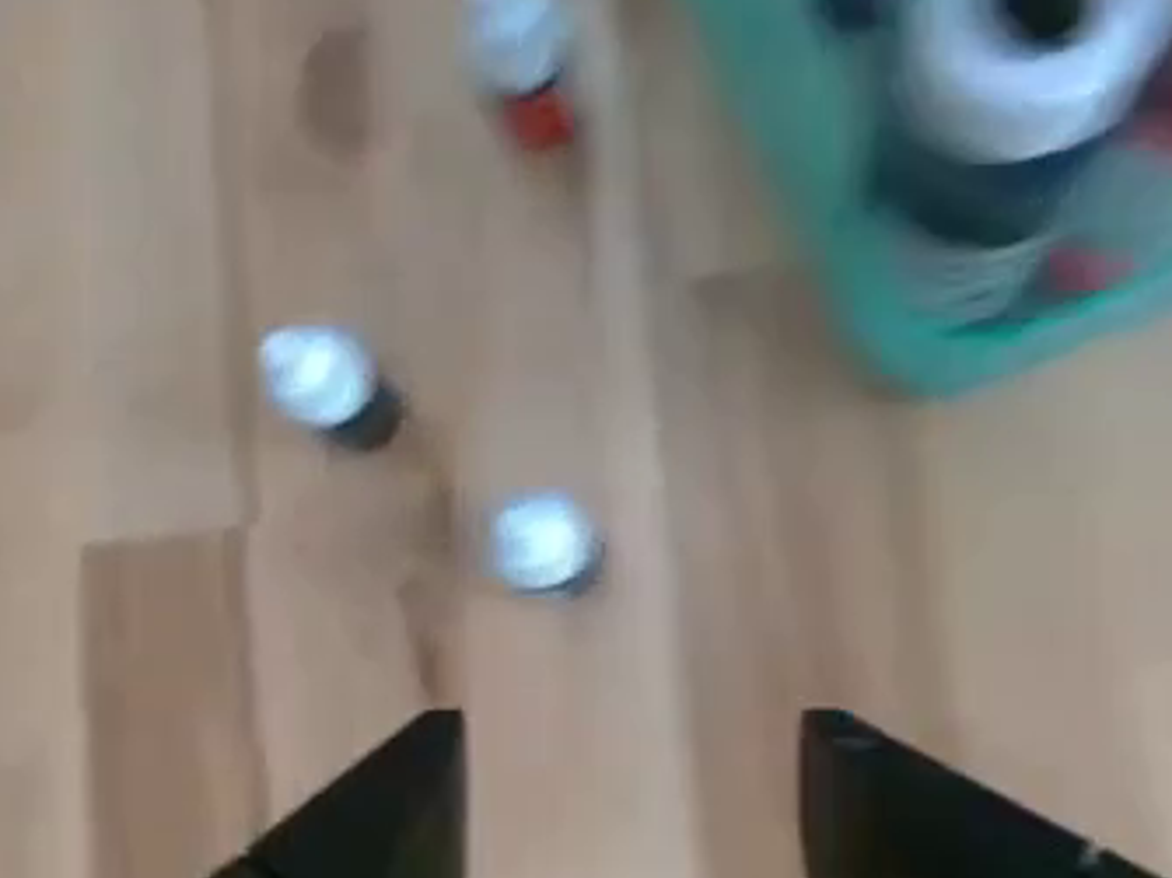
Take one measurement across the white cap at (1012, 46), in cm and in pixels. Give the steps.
Actual span ~ 3.1 cm
Edges: (905, 38), (1156, 57)
Apparent span = sqrt((1156 - 905)**2 + (57 - 38)**2) = 252 px
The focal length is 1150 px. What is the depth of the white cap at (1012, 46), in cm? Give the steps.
Depth = focal length * actual span / apparent span = 1150 * 3.1 / 252 = 14.1 cm
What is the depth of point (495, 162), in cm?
25.4
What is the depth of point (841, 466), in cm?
23.2
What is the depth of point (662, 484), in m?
0.238
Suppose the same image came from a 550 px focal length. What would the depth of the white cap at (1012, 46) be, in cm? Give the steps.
Depth = focal length * actual span / apparent span = 550 * 3.1 / 252 = 6.8 cm
